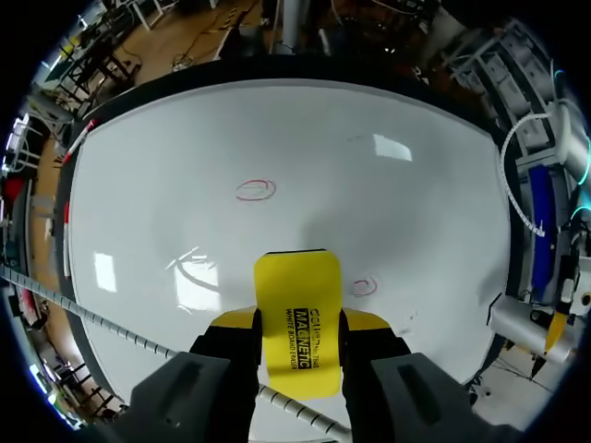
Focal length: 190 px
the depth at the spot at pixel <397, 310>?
20.0 cm.

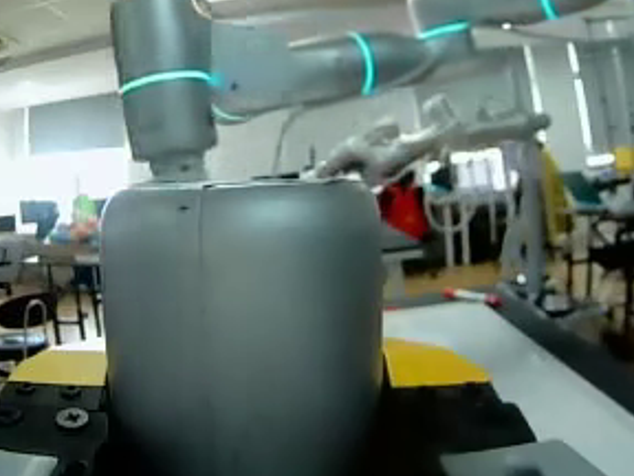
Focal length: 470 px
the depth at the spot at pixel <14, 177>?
469.8 cm.

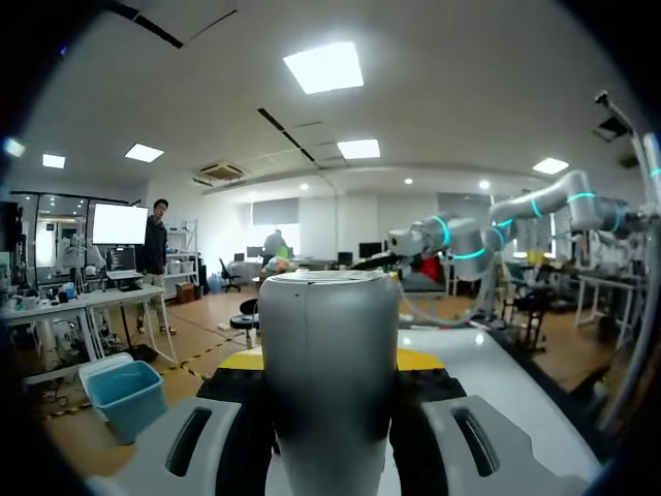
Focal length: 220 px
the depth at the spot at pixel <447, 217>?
61.5 cm.

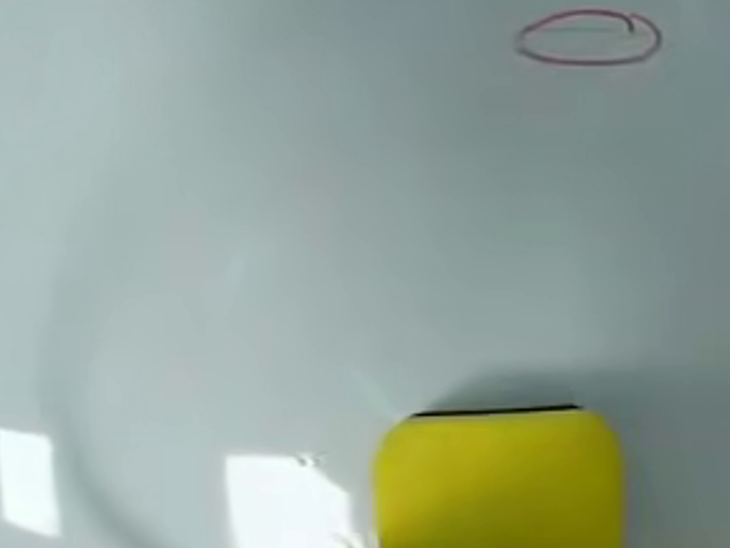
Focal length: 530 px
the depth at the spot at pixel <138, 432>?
15.1 cm.

